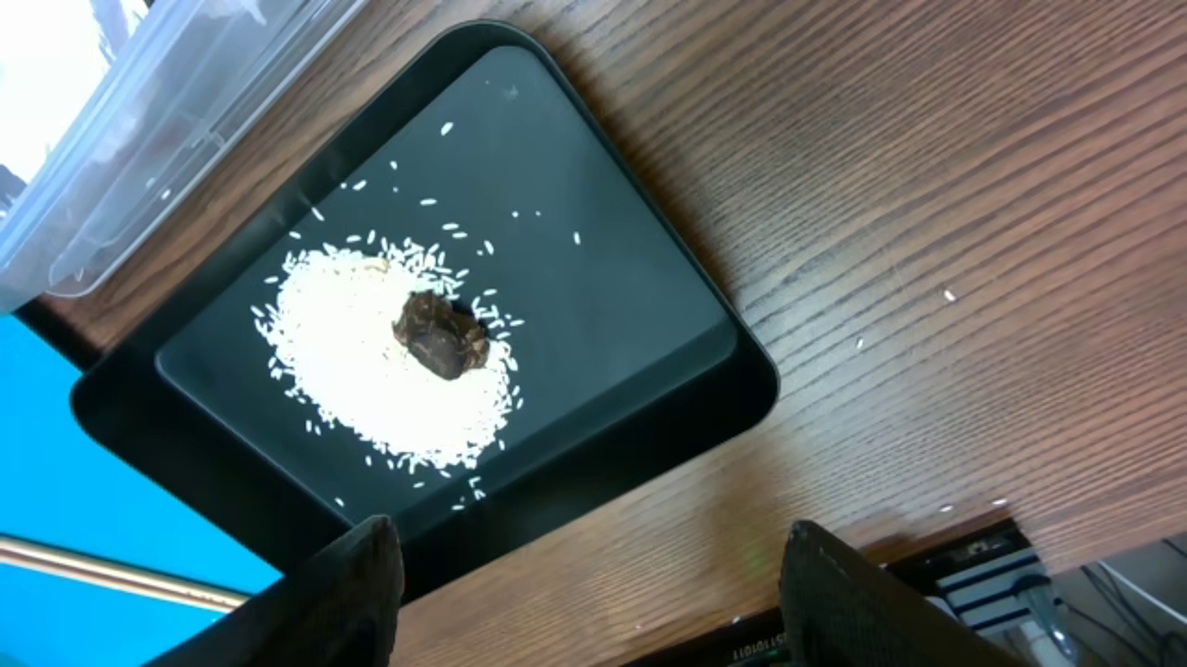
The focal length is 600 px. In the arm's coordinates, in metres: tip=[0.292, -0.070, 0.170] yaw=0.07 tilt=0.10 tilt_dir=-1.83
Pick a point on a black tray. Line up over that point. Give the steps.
Black tray: at (650, 378)
Spot straight below the gripper: (604, 202)
Error right in the image ≈ 0.024 m
Error up in the image ≈ -0.087 m
Image right, in the arm's axes = (cos(yaw), sin(yaw)) = (cos(0.07), sin(0.07)) = (0.998, 0.070)
Image up, in the arm's axes = (-sin(yaw), cos(yaw)) = (-0.070, 0.998)
Move = error right * image right + error up * image up = 0.024 * (0.998, 0.070) + (-0.087) * (-0.070, 0.998) = (0.030, -0.085) m
New position = tip + move = (0.292, -0.070) + (0.030, -0.085) = (0.322, -0.155) m
Length of the move = sqrt(0.030^2 + (-0.085)^2) = 0.090 m
Lined up already (within 0.02 m)? 0.090 >= 0.02, so no
